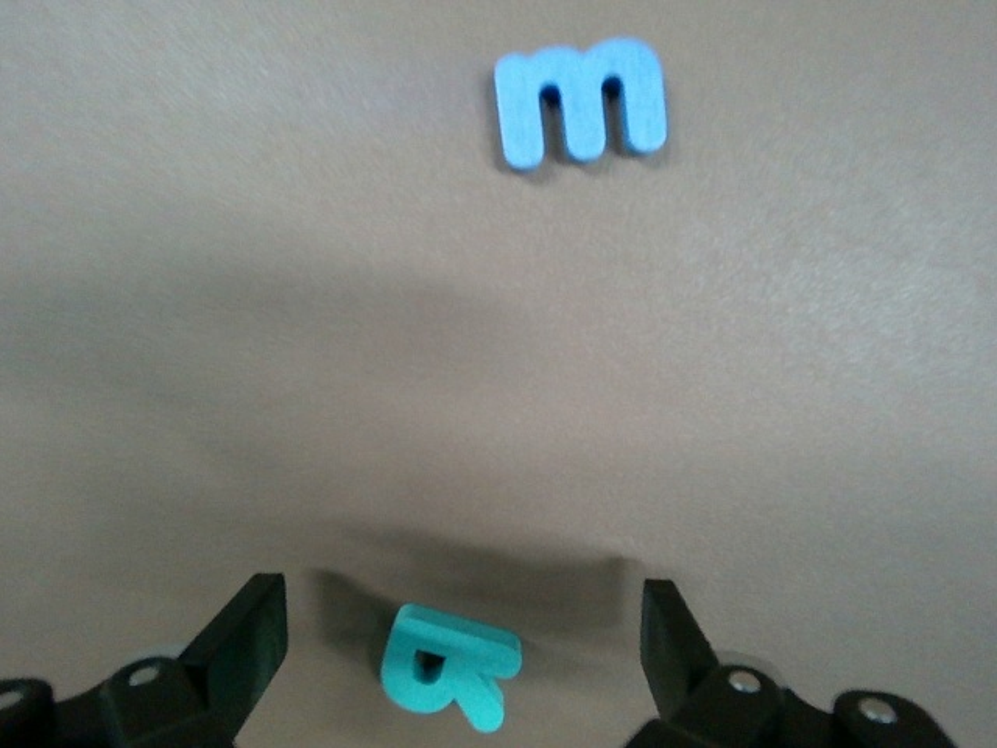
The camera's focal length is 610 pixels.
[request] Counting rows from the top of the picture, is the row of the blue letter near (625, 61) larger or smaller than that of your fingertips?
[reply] smaller
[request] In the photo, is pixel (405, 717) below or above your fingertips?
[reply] below
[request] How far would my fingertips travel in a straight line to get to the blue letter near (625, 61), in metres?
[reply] 0.140 m
